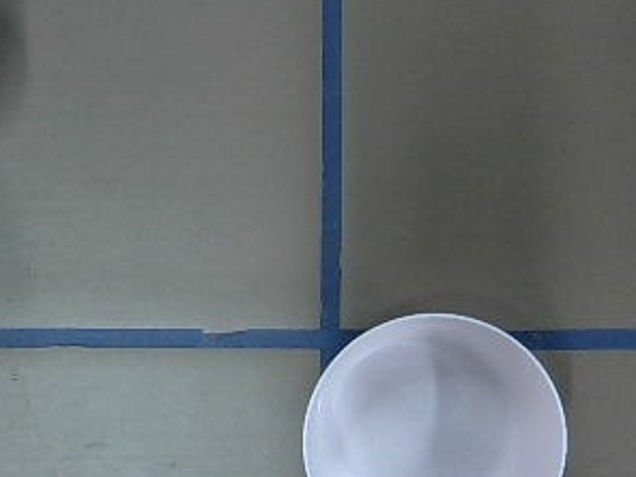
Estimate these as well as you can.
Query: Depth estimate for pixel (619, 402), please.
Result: Somewhere near 50.0 cm.
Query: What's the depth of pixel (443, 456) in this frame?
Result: About 49.6 cm.
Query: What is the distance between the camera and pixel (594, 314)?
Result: It's 49.9 cm away.
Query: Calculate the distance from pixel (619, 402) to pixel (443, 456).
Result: They're about 9.0 cm apart.
